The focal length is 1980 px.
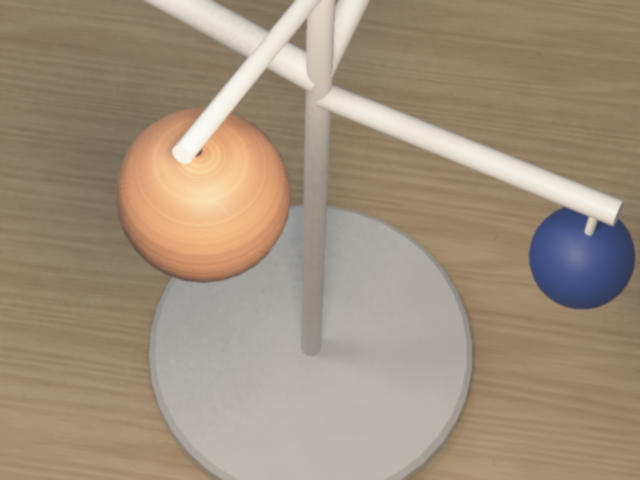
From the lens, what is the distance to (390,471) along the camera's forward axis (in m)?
0.934

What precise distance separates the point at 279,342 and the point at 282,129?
0.415 ft

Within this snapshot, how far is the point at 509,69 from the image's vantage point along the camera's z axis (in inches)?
41.19

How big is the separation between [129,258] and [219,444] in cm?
11.5

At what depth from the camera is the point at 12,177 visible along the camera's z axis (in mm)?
1014

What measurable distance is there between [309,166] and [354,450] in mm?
203

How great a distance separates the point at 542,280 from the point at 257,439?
24.6 centimetres

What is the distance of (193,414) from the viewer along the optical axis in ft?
3.100

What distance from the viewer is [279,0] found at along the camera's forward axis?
1.063 meters

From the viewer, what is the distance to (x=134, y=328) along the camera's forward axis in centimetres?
97.9

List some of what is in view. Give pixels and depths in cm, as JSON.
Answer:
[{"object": "ball", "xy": [581, 260], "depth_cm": 72.5}]

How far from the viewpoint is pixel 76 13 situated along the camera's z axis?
1.057 meters

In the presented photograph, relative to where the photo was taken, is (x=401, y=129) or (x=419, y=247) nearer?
(x=401, y=129)

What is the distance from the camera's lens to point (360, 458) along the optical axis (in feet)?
3.073

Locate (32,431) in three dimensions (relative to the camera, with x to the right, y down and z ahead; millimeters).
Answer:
(-139, 92, 955)

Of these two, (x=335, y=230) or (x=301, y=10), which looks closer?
(x=301, y=10)

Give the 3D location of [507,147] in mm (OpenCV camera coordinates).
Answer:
(97, -48, 1026)

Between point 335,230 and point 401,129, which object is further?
point 335,230
